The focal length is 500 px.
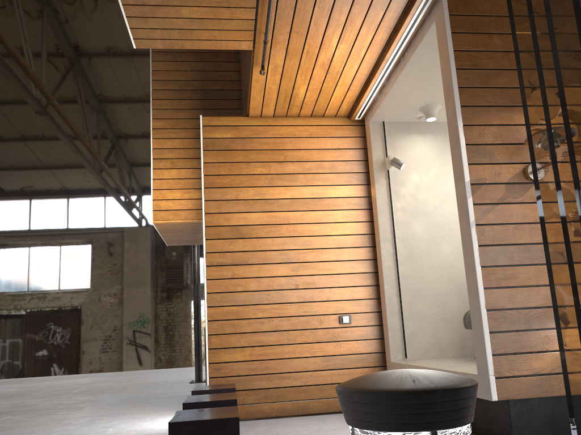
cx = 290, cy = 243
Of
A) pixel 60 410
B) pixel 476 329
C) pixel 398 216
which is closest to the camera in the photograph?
pixel 476 329

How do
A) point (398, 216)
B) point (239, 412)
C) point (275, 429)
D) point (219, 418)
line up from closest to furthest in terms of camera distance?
point (219, 418) < point (275, 429) < point (239, 412) < point (398, 216)

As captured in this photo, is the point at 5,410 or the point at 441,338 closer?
the point at 441,338

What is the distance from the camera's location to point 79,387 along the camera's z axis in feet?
32.5

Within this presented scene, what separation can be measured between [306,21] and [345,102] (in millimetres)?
1443

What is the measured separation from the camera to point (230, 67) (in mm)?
6657

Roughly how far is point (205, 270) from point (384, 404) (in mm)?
4203

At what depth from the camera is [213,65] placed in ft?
21.8

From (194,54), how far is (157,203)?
208 cm

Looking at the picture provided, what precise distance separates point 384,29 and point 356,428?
363 centimetres

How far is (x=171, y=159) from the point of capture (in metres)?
6.33

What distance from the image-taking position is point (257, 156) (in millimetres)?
5229

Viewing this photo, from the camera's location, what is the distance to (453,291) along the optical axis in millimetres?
5016

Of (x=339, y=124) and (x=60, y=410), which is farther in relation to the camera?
(x=60, y=410)

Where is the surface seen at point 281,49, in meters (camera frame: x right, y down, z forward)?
(-0.08, -1.57, 4.09)

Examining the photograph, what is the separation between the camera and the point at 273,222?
5.12m

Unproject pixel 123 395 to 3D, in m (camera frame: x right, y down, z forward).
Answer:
(-2.60, 2.38, 7.84)

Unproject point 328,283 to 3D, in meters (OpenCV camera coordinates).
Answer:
(0.39, 0.41, 5.07)

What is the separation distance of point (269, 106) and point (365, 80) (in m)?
1.00

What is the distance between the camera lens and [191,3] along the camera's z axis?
3462 mm

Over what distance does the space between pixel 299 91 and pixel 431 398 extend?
170 inches

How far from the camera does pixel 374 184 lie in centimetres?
513

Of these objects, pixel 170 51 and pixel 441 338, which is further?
pixel 170 51
